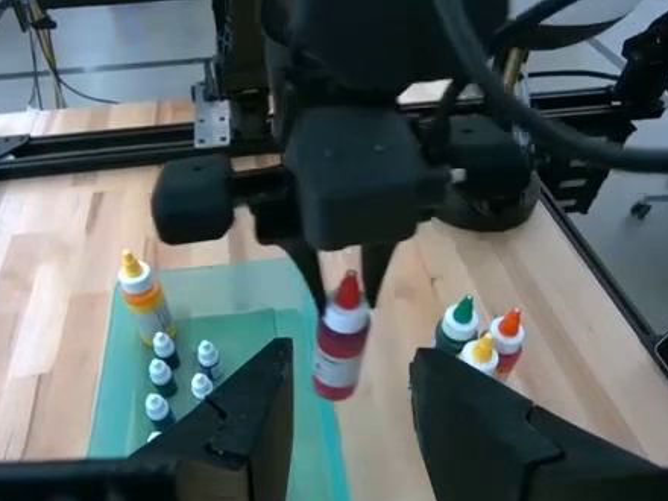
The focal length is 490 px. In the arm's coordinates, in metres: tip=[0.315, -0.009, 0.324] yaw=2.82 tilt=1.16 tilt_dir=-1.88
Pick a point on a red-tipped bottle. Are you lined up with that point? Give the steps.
Red-tipped bottle: at (342, 330)
Spot straight below the gripper: below the picture
Offset right in the picture ≈ 0.002 m
Offset up in the picture ≈ 0.129 m
Picture right, in the arm's axes = (cos(yaw), sin(yaw)) = (cos(2.82), sin(2.82)) = (-0.949, 0.316)
Picture up, in the arm's axes = (-sin(yaw), cos(yaw)) = (-0.316, -0.949)
Move = offset right * picture right + offset up * picture up = 0.002 * (-0.949, 0.316) + 0.129 * (-0.316, -0.949) = (-0.043, -0.122) m
Target = tip + move = (0.315, -0.009) + (-0.043, -0.122) = (0.272, -0.131) m
Length of the move = sqrt((-0.043)^2 + (-0.122)^2) = 0.129 m
Lined up (within 0.02 m)? 0.129 >= 0.02, so no
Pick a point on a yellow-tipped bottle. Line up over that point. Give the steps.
Yellow-tipped bottle: at (143, 293)
Spot straight below the gripper: below the picture
Offset right in the picture ≈ -0.168 m
Offset up in the picture ≈ 0.239 m
Picture right, in the arm's axes = (cos(yaw), sin(yaw)) = (cos(2.82), sin(2.82)) = (-0.949, 0.316)
Picture up, in the arm's axes = (-sin(yaw), cos(yaw)) = (-0.316, -0.949)
Move = offset right * picture right + offset up * picture up = -0.168 * (-0.949, 0.316) + 0.239 * (-0.316, -0.949) = (0.084, -0.280) m
Target = tip + move = (0.315, -0.009) + (0.084, -0.280) = (0.399, -0.289) m
Length of the move = sqrt(0.084^2 + (-0.280)^2) = 0.292 m
Already lined up (within 0.02 m)? 0.292 >= 0.02, so no
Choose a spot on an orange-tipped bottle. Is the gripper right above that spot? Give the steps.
Orange-tipped bottle: at (507, 330)
Spot straight below the gripper: below the picture
Offset right in the picture ≈ 0.133 m
Offset up in the picture ≈ 0.182 m
Picture right, in the arm's axes = (cos(yaw), sin(yaw)) = (cos(2.82), sin(2.82)) = (-0.949, 0.316)
Picture up, in the arm's axes = (-sin(yaw), cos(yaw)) = (-0.316, -0.949)
Move = offset right * picture right + offset up * picture up = 0.133 * (-0.949, 0.316) + 0.182 * (-0.316, -0.949) = (-0.184, -0.131) m
Target = tip + move = (0.315, -0.009) + (-0.184, -0.131) = (0.131, -0.140) m
Length of the move = sqrt((-0.184)^2 + (-0.131)^2) = 0.226 m
Lined up (within 0.02 m)? 0.226 >= 0.02, so no
